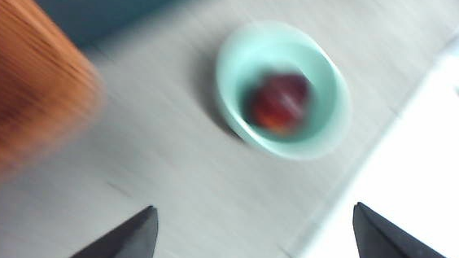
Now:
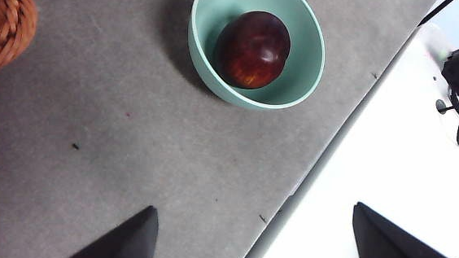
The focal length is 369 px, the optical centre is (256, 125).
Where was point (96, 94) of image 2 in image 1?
[140, 143]
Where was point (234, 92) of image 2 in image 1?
[257, 139]
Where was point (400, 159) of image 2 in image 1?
[420, 191]
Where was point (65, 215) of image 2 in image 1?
hidden
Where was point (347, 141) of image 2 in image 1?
[366, 175]
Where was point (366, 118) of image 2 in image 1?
[384, 152]
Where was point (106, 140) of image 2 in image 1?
[148, 182]
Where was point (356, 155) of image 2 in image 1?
[375, 189]
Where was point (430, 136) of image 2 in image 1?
[451, 167]
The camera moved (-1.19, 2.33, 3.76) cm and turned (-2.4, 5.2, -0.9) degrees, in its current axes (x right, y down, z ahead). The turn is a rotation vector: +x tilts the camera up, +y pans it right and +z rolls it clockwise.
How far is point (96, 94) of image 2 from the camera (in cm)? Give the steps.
Same point in image 1: (140, 143)
Lens distortion: small
Without the rotation = (140, 143) rotated by (2.4, -5.2, 0.9) degrees = (102, 126)
Parallax in y = 126 - 94 = 32 px
Pixels from centre = 126 - 125 = 1 px
Depth = (focal length * move down - pixels from centre * move ahead) / parallax = (369 * 2.33 - 1 * 3.76) / 32 = (859.77 - 3.76) / 32 = 856.01 / 32 = 26.8 cm
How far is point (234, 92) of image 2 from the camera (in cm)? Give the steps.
Same point in image 1: (257, 139)
Lens distortion: small
Without the rotation = (257, 139) rotated by (2.4, -5.2, 0.9) degrees = (223, 123)
Parallax in y = 123 - 92 = 31 px
Pixels from centre = 123 - 125 = -2 px
Depth = (focal length * move down - pixels from centre * move ahead) / parallax = (369 * 2.33 - (-2) * 3.76) / 31 = (859.77 - (-7.52)) / 31 = 867.29 / 31 = 28.0 cm
